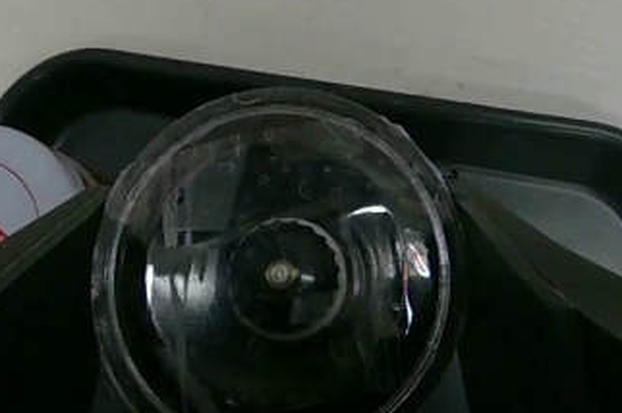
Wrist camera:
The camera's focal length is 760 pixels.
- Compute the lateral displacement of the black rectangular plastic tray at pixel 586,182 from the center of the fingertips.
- About 0.096 meters right.
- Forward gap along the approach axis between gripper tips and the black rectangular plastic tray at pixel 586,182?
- Approx. 0.055 meters.
